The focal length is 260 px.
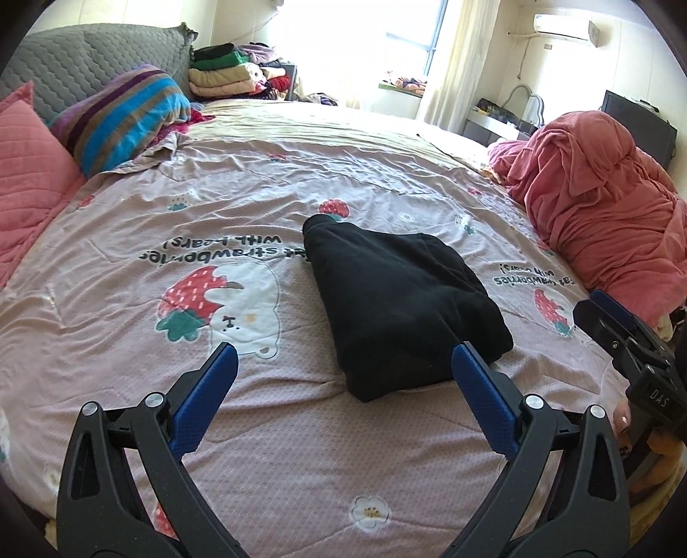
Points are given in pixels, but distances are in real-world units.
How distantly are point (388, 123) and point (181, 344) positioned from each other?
4.969 ft

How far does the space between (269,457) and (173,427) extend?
0.503ft

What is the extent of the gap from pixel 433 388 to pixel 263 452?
0.174 m

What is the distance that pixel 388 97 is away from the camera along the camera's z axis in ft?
7.769

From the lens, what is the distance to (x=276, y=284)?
0.324 m

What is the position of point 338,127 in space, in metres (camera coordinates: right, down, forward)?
(-0.021, -0.630, 1.015)

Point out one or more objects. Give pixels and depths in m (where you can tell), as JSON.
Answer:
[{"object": "heaped salmon-red blanket", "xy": [601, 193]}, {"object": "folded black fleece garment", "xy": [399, 296], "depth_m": 0.262}]

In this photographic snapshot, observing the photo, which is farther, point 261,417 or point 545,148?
point 545,148

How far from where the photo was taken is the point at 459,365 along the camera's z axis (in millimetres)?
103

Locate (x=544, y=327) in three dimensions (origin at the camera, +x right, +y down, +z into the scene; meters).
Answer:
(0.340, 0.091, 0.344)

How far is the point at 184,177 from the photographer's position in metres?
0.478

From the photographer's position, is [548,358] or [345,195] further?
[345,195]

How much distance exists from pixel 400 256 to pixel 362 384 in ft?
0.612

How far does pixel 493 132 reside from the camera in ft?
7.287

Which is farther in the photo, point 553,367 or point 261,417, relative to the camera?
point 553,367

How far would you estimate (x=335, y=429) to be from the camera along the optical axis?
202 mm

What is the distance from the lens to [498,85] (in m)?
2.210

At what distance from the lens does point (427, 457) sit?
0.186m
